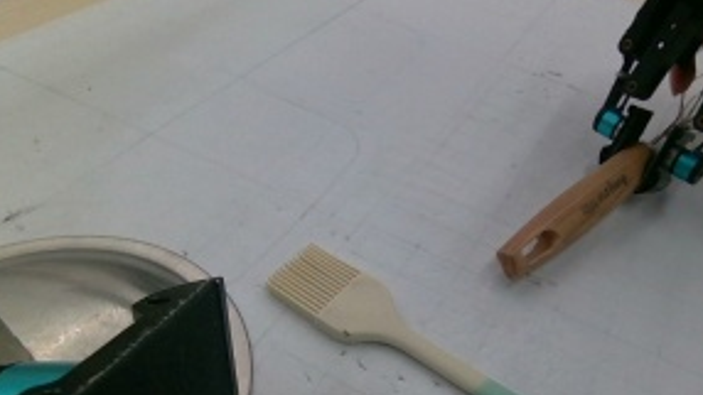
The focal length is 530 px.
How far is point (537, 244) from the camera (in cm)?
24.9
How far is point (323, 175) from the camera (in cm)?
27.8
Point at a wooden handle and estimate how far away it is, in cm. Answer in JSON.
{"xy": [603, 190], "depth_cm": 26.8}
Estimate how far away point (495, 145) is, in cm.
31.6
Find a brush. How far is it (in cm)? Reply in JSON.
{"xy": [342, 300], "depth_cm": 21.8}
